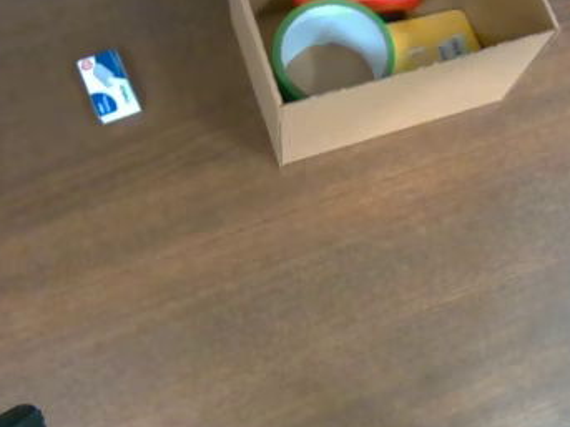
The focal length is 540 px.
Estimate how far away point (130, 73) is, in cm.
43.2
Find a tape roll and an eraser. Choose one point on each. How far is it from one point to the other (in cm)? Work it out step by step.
Tape roll: pixel (336, 22), depth ~ 41.2 cm
Eraser: pixel (107, 82), depth ~ 41.2 cm
Difference in the image plane ~ 18.2 cm
Depth difference = 41.2 - 41.2 = 0.0 cm
Distance = sqrt(difference in the image plane**2 + depth difference**2) = sqrt(18.2**2 + 0.0**2) = 18.2 cm
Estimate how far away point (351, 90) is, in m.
0.331
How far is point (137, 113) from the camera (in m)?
0.424
